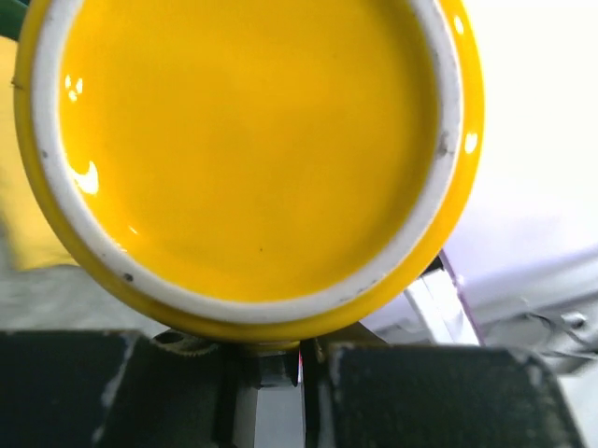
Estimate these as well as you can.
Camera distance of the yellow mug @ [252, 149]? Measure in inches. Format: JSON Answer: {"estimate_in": 3.0}
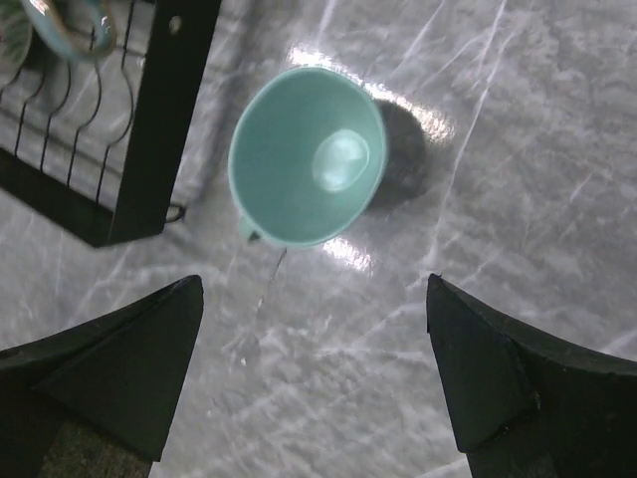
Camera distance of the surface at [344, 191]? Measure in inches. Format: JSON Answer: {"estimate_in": 9.9}
